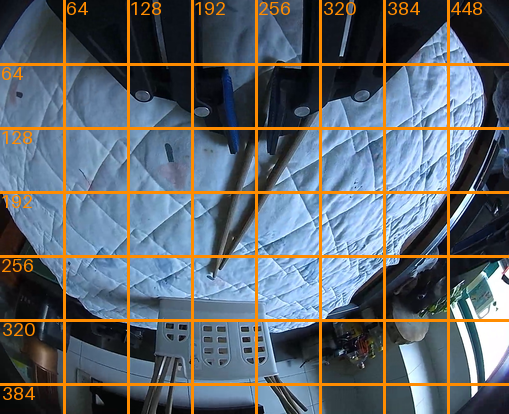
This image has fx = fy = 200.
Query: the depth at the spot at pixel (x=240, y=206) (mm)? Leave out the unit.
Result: 168
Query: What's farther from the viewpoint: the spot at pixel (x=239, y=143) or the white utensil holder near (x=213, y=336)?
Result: white utensil holder near (x=213, y=336)
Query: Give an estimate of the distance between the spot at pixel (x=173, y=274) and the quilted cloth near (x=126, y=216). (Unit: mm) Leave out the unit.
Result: 110
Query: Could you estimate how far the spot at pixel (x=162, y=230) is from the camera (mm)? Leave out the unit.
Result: 176
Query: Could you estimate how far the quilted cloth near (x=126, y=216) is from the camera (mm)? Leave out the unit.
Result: 159
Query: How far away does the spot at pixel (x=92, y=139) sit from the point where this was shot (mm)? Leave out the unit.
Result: 108
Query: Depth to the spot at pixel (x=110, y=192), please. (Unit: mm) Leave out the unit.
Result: 140
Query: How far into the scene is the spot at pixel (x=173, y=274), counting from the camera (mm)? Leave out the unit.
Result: 229
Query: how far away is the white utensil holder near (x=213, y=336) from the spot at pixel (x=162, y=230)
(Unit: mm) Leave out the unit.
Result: 199
